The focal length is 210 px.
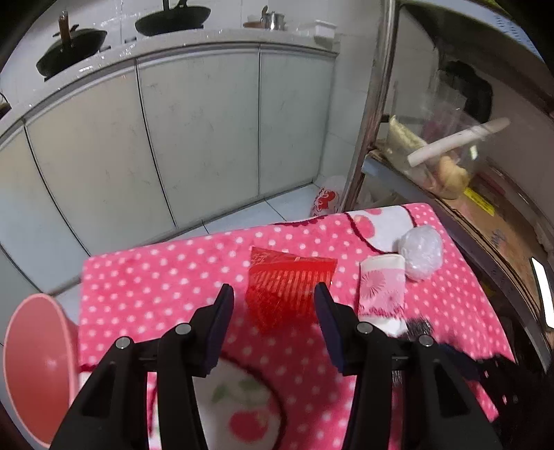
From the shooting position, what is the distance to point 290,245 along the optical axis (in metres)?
0.230

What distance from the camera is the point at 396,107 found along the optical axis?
29.2cm

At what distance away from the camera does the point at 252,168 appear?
0.846 metres

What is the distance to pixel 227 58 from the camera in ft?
1.571

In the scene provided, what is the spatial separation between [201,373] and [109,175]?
70.3 cm

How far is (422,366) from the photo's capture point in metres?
0.050

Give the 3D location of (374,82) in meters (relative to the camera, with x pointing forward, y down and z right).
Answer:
(0.286, -0.278, 0.181)

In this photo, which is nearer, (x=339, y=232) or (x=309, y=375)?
(x=309, y=375)

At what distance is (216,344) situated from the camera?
0.080 m

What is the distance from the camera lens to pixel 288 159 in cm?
92.1

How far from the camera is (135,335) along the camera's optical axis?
0.501 feet

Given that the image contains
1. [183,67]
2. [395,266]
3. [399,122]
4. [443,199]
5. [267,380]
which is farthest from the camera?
[183,67]

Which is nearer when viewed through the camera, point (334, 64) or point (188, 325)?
point (188, 325)

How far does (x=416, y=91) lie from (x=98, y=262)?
0.560 m

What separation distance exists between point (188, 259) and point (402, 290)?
0.210m

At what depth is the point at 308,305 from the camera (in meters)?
0.145

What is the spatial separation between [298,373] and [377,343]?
0.372 ft

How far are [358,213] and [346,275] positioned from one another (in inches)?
3.69

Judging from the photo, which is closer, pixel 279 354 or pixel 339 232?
pixel 279 354

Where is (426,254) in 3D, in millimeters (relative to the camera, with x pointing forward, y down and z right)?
(186, 21, 162)

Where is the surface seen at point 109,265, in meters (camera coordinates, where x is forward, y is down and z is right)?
(0.190, 0.036, -0.190)

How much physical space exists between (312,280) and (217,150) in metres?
0.681

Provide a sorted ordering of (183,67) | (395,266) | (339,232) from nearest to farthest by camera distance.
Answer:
(395,266)
(339,232)
(183,67)
